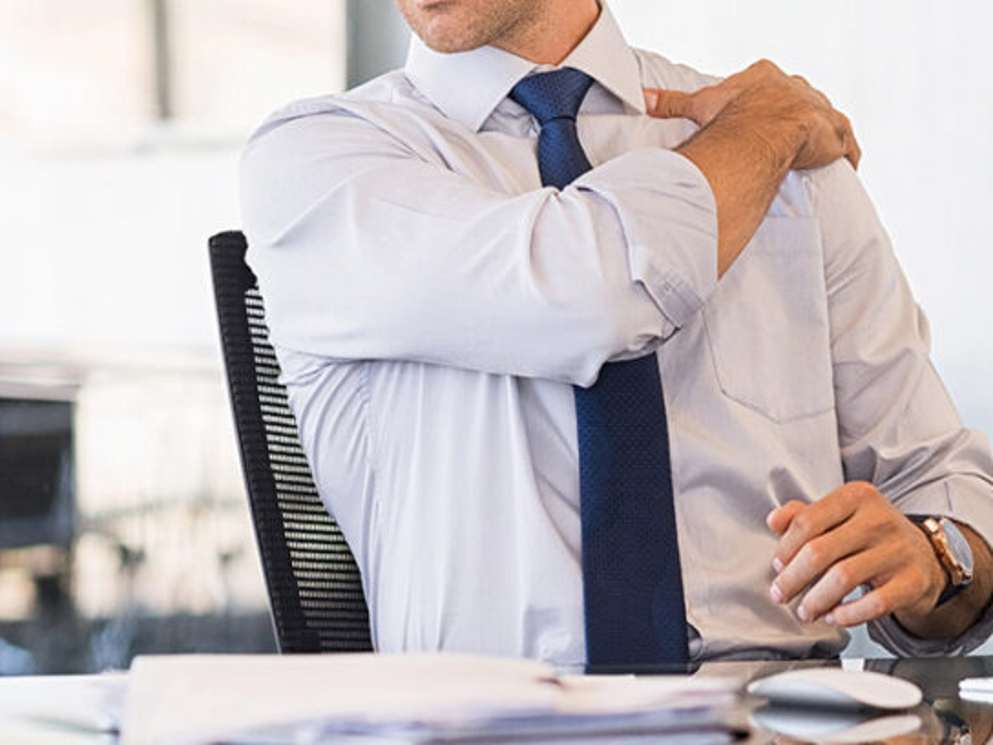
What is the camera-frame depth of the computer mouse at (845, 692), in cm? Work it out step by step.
Edges: (748, 684), (923, 694)
Actual size parallel to the image plane: about 9.4 cm
Size in the image = sqrt((923 - 748)^2 + (694 - 684)^2) = 175 px
Focal length: about 4550 px
Distance = focal length * actual size / size in the image = 4550 * 9.4 / 175 = 244.4 cm
